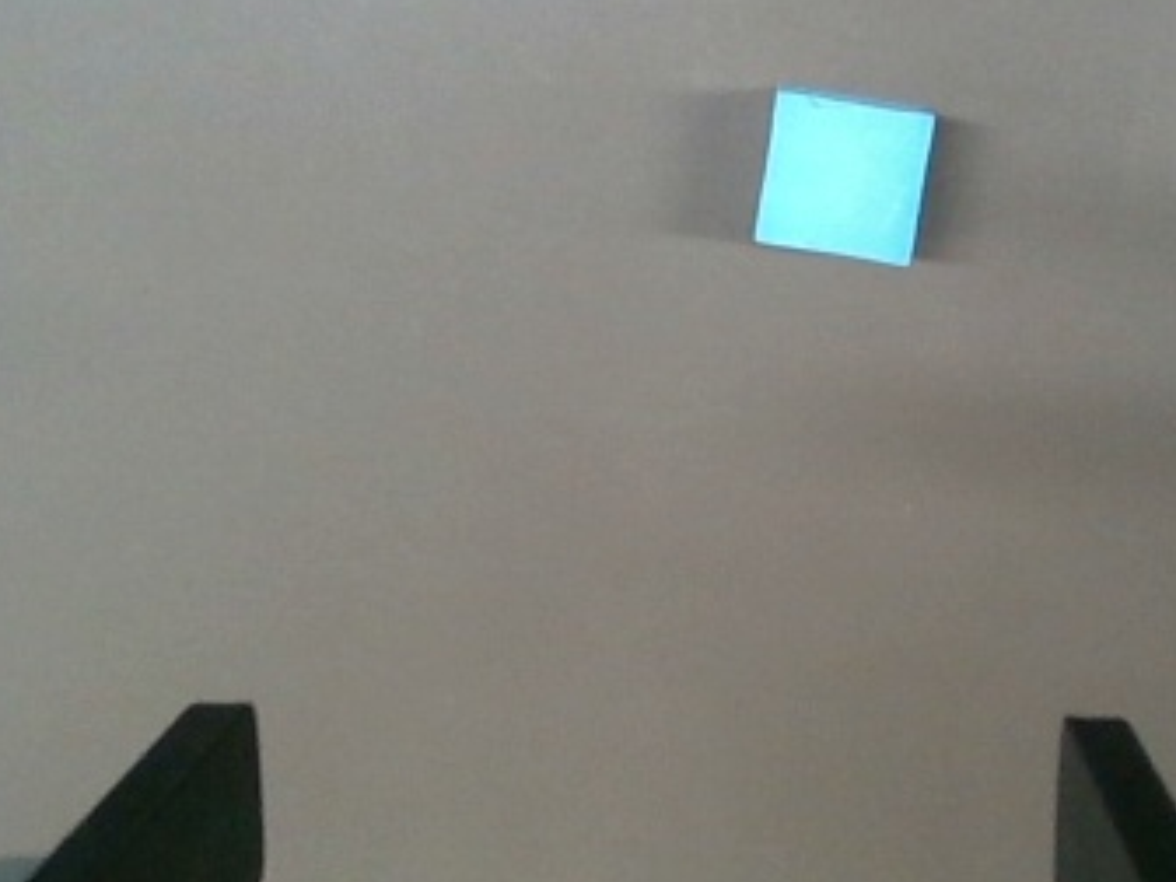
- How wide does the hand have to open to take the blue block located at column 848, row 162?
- To grasp the blue block located at column 848, row 162, the gripper must open about 2.3 inches.
